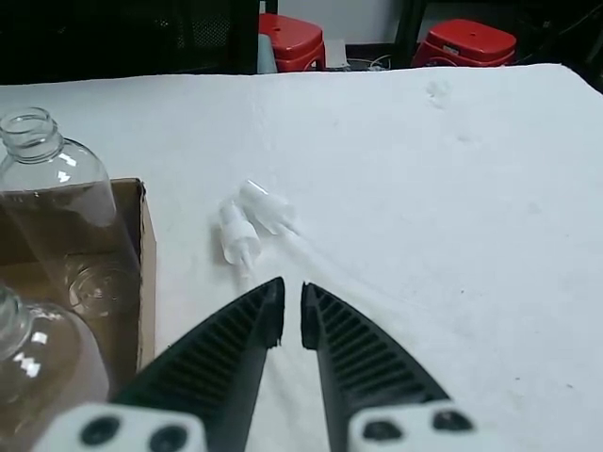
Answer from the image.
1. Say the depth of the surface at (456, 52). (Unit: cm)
141.8
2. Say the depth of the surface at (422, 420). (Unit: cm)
7.6
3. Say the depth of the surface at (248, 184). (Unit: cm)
32.1
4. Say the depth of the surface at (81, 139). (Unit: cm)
38.2
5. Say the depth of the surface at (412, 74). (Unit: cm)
49.4
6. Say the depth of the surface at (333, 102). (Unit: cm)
44.6
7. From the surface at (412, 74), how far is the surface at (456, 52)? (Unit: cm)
107.8
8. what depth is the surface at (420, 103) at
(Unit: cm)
45.2
